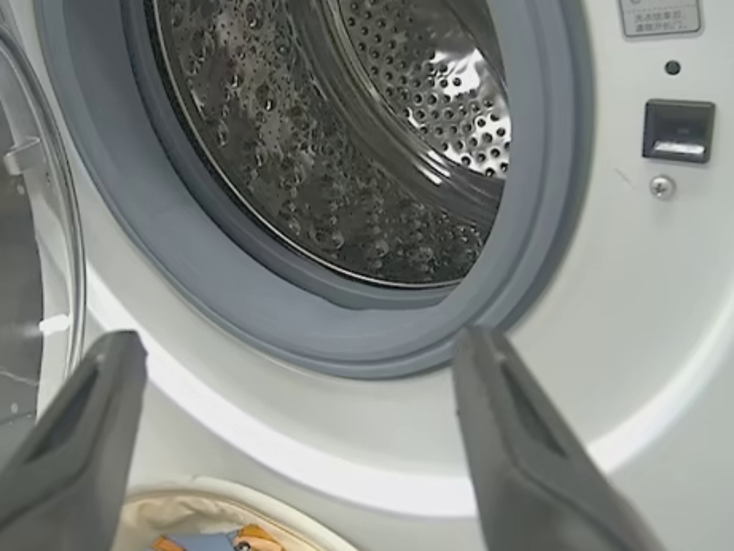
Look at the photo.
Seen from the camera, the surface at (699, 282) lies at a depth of 31.0 cm.
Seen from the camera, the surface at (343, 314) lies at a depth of 48.6 cm.
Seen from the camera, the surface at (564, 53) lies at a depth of 29.2 cm.
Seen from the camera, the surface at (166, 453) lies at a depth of 60.8 cm.
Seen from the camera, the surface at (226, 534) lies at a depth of 53.8 cm.
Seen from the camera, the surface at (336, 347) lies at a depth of 46.7 cm.
